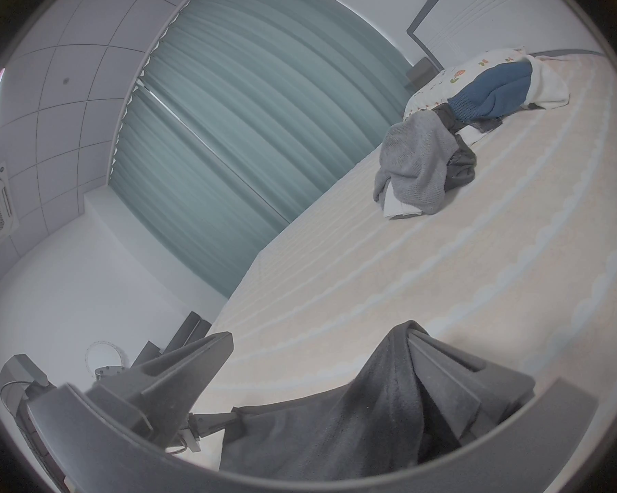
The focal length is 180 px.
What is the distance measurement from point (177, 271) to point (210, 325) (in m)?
0.862

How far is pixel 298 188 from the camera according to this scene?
4.854ft

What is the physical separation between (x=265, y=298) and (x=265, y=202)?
120.4 cm

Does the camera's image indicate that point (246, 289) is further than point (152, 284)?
No

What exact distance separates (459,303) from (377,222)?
250 millimetres

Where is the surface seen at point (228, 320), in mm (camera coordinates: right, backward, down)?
(-362, -728, 335)

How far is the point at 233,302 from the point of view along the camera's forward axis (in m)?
0.904

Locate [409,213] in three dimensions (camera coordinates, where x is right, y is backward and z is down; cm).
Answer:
(17.1, -27.4, -5.6)

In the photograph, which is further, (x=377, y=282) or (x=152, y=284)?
(x=152, y=284)

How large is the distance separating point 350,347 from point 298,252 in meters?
0.477

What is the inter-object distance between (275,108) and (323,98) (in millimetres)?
381

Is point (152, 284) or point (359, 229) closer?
point (359, 229)

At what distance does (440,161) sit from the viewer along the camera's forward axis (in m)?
0.213

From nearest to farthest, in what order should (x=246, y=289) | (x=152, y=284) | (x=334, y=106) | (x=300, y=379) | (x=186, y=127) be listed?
1. (x=300, y=379)
2. (x=246, y=289)
3. (x=334, y=106)
4. (x=186, y=127)
5. (x=152, y=284)

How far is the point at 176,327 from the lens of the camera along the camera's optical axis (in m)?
1.784

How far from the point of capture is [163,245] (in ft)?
6.838

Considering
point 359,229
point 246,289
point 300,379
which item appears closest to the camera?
point 300,379

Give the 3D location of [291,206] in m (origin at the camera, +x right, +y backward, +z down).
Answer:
(-0.153, -1.577, -0.358)

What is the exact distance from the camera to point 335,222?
1.890 feet

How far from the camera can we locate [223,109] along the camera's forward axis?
1.181 m

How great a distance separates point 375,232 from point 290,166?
1.258 m

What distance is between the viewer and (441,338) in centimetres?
12.5

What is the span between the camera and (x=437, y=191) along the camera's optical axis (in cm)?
21.1
